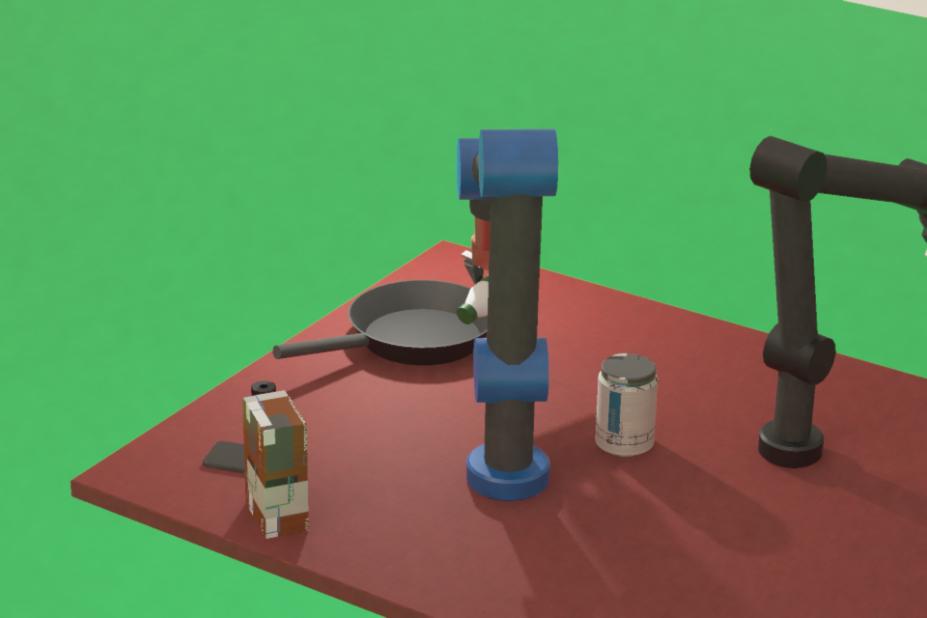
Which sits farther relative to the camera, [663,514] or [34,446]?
[34,446]

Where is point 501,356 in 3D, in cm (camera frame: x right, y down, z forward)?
(5.3, 6.6, 312.6)

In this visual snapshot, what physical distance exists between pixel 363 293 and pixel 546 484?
60.5 cm

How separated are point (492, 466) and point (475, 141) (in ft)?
1.55

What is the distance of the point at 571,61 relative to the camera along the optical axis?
7.25 m

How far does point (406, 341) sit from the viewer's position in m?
3.63

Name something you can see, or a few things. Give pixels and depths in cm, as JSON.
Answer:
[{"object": "box", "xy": [275, 463], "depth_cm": 305.9}]

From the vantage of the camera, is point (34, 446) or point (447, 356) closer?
point (447, 356)

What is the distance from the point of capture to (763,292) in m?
5.79

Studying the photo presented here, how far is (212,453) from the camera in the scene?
329.5 centimetres

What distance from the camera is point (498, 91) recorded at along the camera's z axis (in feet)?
23.00

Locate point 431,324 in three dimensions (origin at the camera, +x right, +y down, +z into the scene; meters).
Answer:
(-0.053, 0.026, 3.679)

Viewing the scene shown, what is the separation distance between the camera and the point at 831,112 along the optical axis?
689.6 cm

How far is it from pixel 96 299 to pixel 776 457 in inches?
109.22

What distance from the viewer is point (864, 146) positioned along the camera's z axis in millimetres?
6662

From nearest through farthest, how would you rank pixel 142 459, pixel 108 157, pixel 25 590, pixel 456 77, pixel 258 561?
pixel 258 561 < pixel 142 459 < pixel 25 590 < pixel 108 157 < pixel 456 77

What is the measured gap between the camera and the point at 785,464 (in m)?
3.29

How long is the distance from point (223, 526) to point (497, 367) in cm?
44.0
